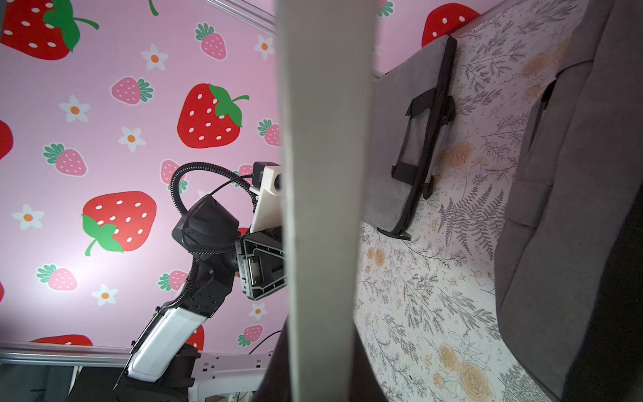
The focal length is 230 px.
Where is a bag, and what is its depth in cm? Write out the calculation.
Location: (414, 106)
Endpoints: (402, 238), (418, 51)
Span in pixels = sqrt((418 - 402)**2 + (238 - 51)**2) = 188 px
Physical span ~ 39.6 cm
Depth = focal length * physical span / span in pixels = 230 * 39.6 / 188 = 48.4 cm
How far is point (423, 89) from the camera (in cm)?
47.0
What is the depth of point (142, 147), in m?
0.631
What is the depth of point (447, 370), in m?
0.328
